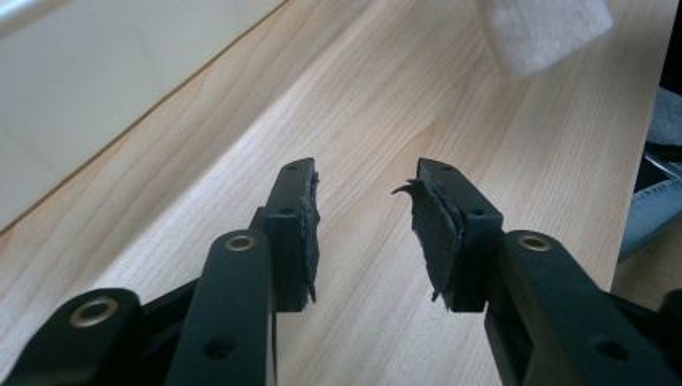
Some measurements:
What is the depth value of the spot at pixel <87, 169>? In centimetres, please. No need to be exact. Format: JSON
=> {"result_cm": 16}
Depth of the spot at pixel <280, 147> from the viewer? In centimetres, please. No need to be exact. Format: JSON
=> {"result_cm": 18}
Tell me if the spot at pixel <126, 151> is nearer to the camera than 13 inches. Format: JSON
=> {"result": true}
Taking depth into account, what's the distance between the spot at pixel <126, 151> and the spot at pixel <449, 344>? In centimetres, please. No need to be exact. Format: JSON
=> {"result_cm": 17}
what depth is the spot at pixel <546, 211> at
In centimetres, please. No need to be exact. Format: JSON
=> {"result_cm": 19}
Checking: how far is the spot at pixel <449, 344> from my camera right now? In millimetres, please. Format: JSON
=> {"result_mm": 153}
